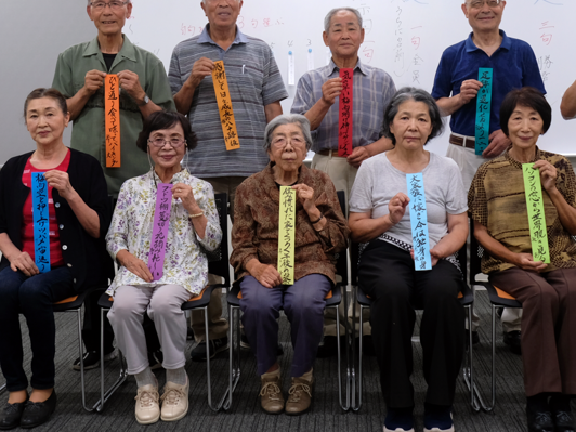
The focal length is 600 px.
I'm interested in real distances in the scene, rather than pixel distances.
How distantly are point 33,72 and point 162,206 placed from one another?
97.6 inches

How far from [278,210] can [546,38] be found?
2.57m

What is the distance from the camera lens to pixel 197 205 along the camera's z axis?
2.50 meters

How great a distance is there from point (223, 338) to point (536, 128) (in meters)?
1.87

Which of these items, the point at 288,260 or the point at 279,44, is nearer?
the point at 288,260

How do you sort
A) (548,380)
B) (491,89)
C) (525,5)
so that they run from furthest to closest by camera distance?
(525,5) > (491,89) > (548,380)

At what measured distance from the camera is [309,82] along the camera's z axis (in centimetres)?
297

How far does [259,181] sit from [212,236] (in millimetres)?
304

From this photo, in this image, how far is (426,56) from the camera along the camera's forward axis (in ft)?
13.1

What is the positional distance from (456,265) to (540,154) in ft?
1.93

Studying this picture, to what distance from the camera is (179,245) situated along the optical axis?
252 cm

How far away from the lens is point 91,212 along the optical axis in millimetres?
2541

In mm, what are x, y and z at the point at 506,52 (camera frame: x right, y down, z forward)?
(1070, -802, 2887)

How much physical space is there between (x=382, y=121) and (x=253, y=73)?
0.71 metres

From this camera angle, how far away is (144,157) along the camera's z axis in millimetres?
2945

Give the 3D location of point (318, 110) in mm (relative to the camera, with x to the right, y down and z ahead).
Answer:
(144, -490, 2769)

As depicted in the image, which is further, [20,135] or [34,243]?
[20,135]

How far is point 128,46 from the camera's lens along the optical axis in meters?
2.92

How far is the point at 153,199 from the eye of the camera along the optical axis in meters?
2.55

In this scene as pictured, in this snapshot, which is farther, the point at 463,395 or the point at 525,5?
the point at 525,5

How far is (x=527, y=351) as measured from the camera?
2206 millimetres

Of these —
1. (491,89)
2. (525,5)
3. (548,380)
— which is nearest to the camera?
(548,380)

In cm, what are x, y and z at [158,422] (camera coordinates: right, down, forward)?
(-51, 81, 238)
